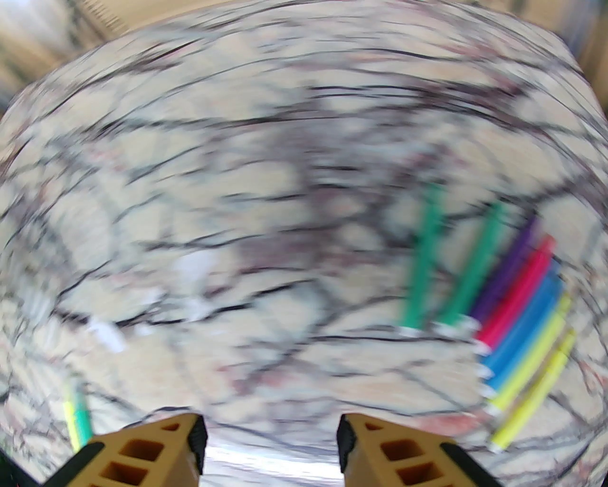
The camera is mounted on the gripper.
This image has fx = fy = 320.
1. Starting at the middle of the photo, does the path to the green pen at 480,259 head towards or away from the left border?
away from
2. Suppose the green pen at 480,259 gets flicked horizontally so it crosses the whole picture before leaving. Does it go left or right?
left
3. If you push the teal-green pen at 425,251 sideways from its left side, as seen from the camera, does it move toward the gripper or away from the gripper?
away from the gripper
